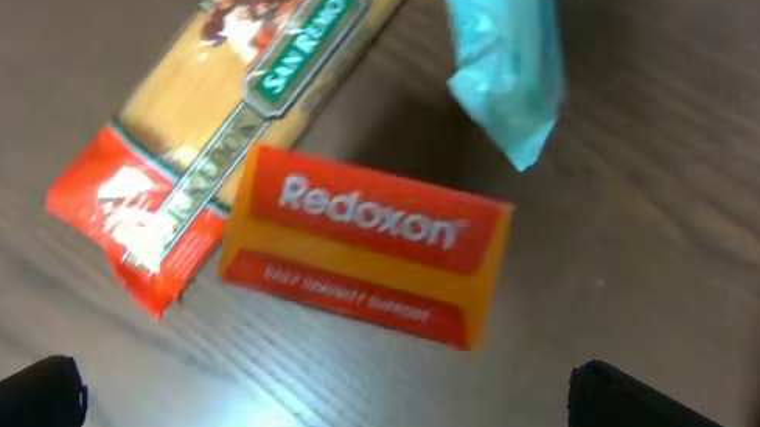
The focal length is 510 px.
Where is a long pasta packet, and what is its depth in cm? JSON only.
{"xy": [246, 101], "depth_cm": 24.9}
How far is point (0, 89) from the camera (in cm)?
30.5
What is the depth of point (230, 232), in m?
0.128
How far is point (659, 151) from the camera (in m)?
0.253
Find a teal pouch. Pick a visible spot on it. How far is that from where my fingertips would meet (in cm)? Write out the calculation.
Where the fingertips would meet: pixel (320, 387), depth ~ 9.5 cm
Teal pouch: pixel (507, 38), depth ~ 21.1 cm
Forward = object depth - fingertip depth = 21.1 - 9.5 = 11.6 cm
Right of the fingertips ~ 7.7 cm
Down from the fingertips ~ -10.5 cm
Distance = sqrt(forward**2 + right**2 + down**2) = sqrt(11.6**2 + 7.7**2 + (-10.5)**2) = 17.4 cm
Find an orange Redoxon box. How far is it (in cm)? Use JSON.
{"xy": [369, 246], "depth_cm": 12.4}
